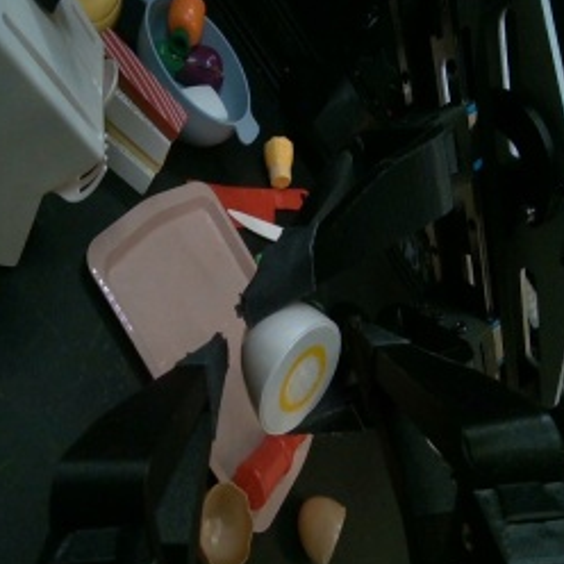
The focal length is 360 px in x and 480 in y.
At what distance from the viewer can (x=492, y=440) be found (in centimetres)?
7.3

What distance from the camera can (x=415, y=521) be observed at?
0.100 metres

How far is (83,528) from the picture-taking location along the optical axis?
0.068 m

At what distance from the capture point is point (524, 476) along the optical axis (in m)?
0.072

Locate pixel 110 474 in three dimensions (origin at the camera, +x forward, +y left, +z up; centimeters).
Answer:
(6.9, 3.4, -2.8)

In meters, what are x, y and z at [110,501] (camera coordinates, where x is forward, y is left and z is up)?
(0.068, 0.033, -0.032)

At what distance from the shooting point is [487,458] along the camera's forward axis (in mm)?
72

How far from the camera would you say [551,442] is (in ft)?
0.239

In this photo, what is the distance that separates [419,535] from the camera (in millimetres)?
99

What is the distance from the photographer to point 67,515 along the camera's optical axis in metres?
0.068

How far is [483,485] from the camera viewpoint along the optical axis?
0.072 meters

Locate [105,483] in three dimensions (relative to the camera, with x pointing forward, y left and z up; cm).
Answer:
(6.9, 3.4, -3.0)
